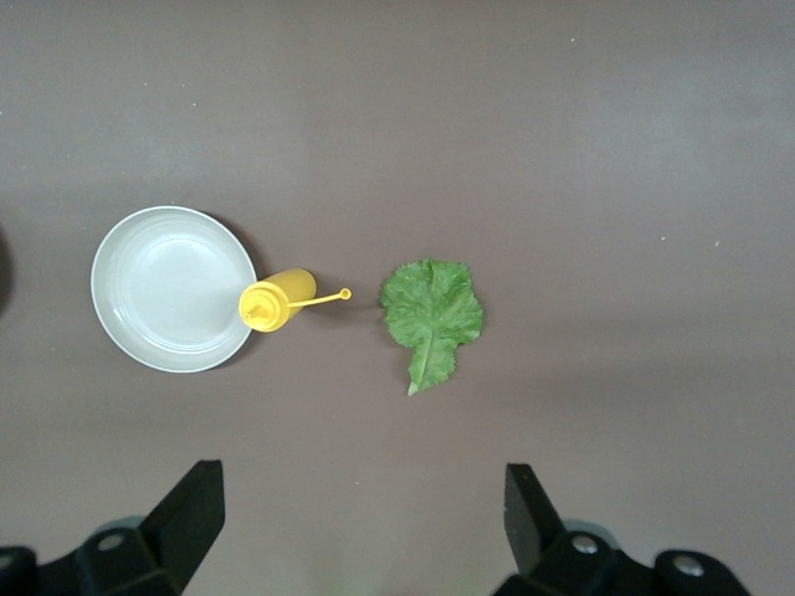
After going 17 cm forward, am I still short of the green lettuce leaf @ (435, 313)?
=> Yes
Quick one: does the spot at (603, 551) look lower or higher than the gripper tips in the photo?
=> Lower
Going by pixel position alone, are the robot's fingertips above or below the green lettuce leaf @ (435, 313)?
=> Below
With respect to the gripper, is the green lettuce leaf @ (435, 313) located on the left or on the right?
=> Right
